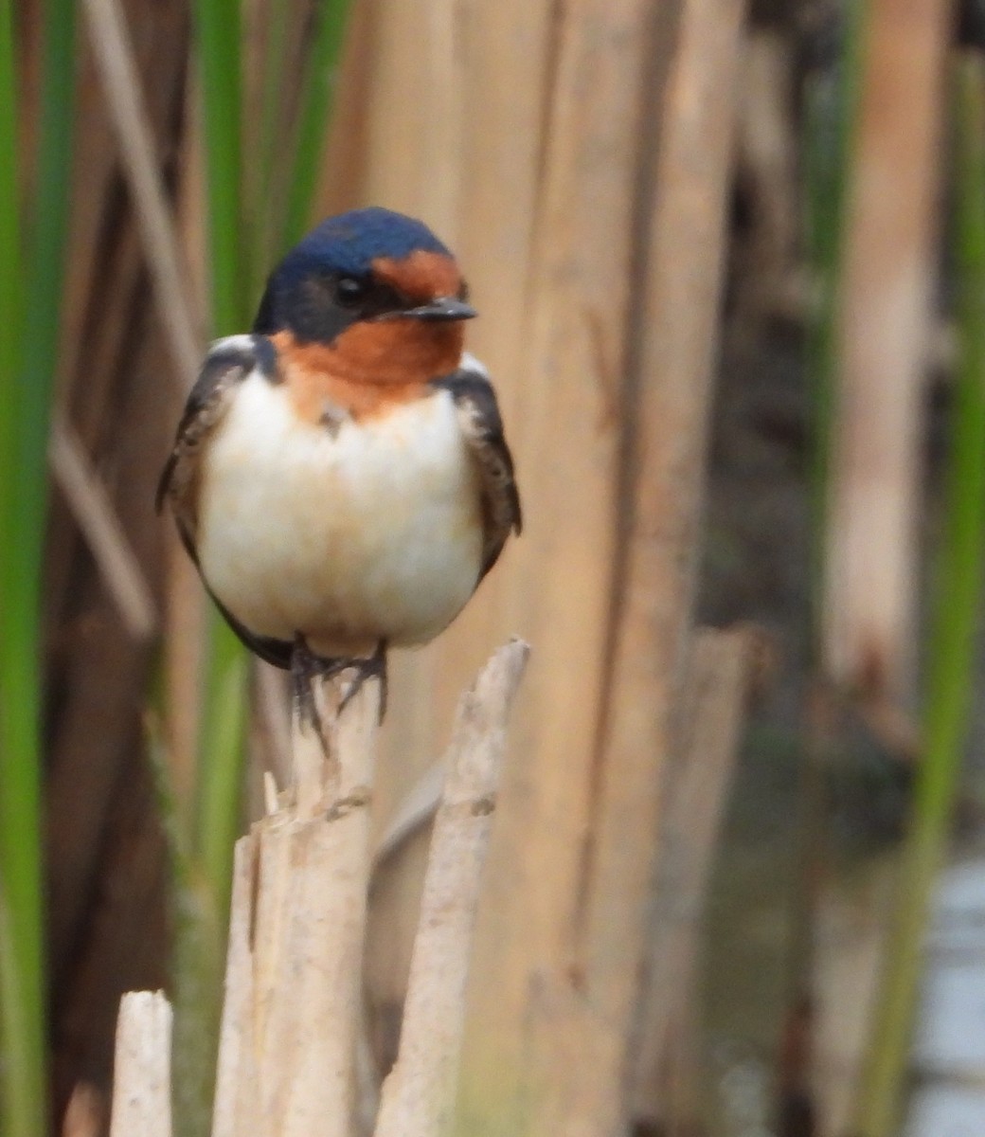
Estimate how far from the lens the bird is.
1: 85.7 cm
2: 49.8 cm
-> 2
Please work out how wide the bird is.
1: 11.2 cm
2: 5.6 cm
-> 2
